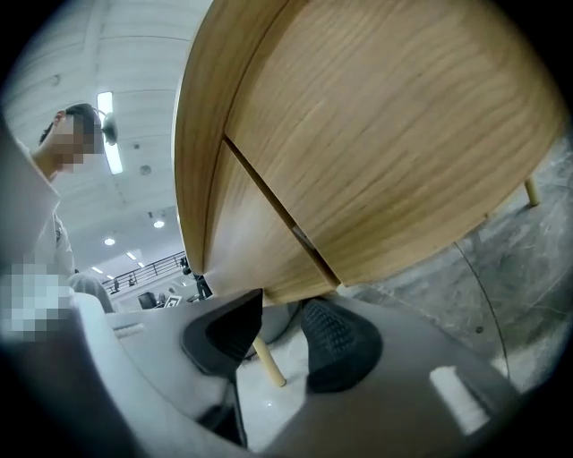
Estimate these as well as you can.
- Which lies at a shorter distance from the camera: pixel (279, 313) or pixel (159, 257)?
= pixel (279, 313)
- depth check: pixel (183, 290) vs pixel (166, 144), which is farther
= pixel (166, 144)
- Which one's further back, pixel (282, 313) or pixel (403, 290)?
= pixel (282, 313)
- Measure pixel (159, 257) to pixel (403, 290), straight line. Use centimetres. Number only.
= 870
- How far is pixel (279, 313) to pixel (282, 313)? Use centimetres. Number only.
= 2
